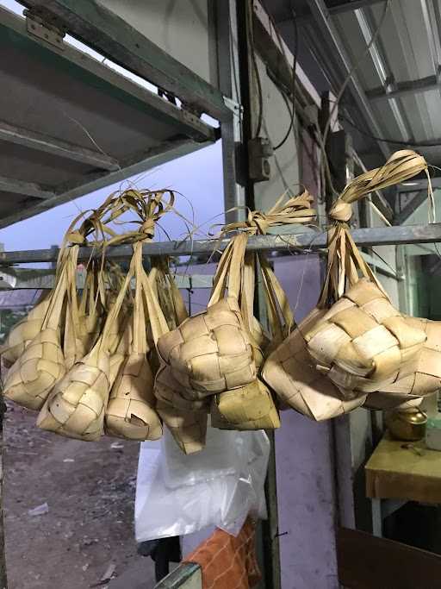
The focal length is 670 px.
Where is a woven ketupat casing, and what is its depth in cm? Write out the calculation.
Position in the image: (363, 340)
Endpoints: (307, 343), (425, 336)
Apparent size = √((425 - 307)² + (343 - 336)²) = 118 px
Actual size ≈ 11.1 cm
Distance = focal length × actual size / apparent size = 670 × 11.1 / 118 = 63.0 cm
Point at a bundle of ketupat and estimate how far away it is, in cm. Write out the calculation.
Position in the image: (349, 321)
Endpoints: (320, 419), (395, 153)
Apparent size = √((395 - 320)² + (419 - 153)²) = 276 px
Actual size ≈ 27.1 cm
Distance = focal length × actual size / apparent size = 670 × 27.1 / 276 = 65.8 cm
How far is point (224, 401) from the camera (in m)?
0.669
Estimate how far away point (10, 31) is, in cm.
75.0
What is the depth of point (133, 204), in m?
0.828
